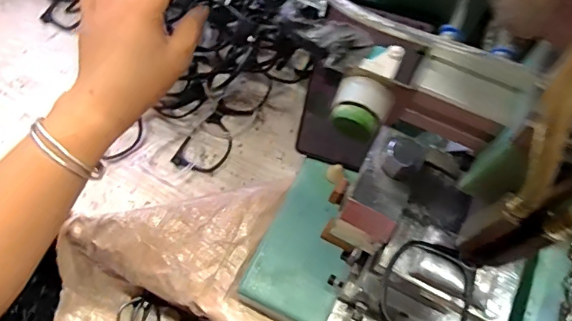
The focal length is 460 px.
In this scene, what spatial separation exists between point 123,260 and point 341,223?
0.246 meters

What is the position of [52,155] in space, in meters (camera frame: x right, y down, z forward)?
(-0.157, -0.003, 0.307)

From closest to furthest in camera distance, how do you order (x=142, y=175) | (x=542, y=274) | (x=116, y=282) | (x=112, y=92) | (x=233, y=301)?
(x=112, y=92)
(x=542, y=274)
(x=233, y=301)
(x=142, y=175)
(x=116, y=282)

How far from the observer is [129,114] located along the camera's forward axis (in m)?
0.315

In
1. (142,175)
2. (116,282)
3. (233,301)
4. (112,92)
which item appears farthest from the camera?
(116,282)

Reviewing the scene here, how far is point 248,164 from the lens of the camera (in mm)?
463

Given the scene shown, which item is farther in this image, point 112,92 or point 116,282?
point 116,282

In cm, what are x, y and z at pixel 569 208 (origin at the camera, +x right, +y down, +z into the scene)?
(10.8, 1.8, 17.4)

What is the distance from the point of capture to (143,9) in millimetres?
309

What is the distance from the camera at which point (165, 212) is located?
0.420 m

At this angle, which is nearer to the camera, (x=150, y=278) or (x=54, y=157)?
(x=54, y=157)

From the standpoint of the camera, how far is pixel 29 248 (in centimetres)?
32.2

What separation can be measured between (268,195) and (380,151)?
19.1 centimetres

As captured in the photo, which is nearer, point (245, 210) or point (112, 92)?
point (112, 92)

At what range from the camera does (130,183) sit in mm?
448

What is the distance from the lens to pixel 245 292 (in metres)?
0.369

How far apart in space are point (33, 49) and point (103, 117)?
26.5 centimetres

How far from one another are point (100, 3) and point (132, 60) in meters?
0.050

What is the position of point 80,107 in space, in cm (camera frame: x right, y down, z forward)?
(-13.9, -3.6, 30.8)

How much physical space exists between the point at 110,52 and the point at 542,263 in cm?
36.3

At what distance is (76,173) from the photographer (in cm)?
31.9

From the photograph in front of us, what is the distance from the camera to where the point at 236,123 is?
478 mm

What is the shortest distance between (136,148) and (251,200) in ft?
0.430
